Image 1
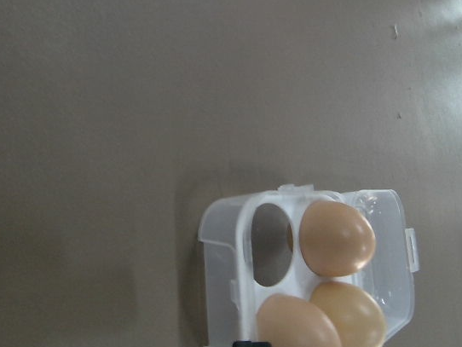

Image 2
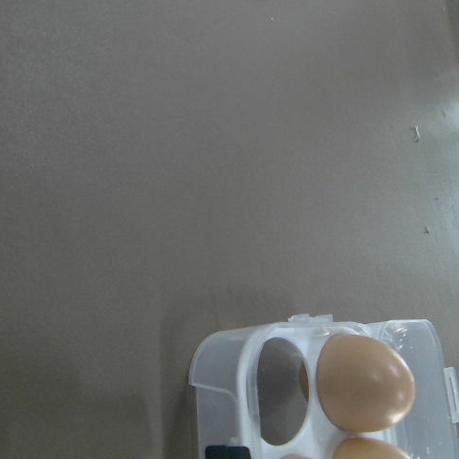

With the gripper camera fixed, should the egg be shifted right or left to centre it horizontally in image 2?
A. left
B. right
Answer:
A.
